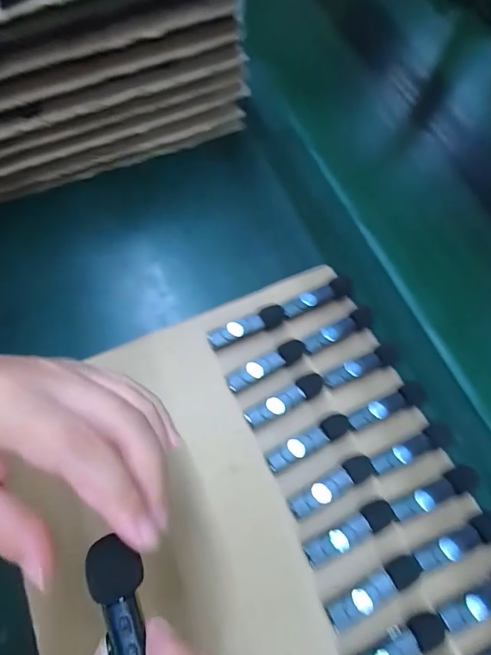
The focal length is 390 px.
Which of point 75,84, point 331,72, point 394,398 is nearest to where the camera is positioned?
point 394,398

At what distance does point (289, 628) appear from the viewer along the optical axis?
23.4cm

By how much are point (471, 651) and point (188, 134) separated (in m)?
0.486

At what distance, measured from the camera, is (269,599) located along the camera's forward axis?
0.242 metres

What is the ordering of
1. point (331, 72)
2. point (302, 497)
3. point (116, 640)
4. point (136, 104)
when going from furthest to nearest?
point (331, 72)
point (136, 104)
point (302, 497)
point (116, 640)

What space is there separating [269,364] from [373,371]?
0.266 ft

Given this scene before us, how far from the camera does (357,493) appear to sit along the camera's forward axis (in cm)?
27.2

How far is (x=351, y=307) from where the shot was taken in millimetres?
322

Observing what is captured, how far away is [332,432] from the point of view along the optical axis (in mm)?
280

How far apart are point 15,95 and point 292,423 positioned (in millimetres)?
348

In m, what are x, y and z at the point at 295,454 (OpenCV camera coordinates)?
(0.034, 0.088, 0.269)

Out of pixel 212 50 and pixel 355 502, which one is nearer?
pixel 355 502

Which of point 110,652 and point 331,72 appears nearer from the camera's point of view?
point 110,652

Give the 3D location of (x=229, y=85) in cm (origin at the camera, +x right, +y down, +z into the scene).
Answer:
(-1.5, -24.1, 38.8)

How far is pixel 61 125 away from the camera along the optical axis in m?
0.351

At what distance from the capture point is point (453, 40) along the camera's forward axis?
609 millimetres

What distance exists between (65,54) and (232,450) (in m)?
0.338

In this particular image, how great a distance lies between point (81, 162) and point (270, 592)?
1.331 feet

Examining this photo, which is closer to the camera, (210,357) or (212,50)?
(210,357)

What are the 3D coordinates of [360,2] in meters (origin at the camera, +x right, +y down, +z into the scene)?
(0.279, -0.791, 0.946)

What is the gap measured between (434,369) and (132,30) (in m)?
0.379

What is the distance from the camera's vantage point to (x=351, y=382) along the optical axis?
301 mm

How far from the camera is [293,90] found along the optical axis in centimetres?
119.2
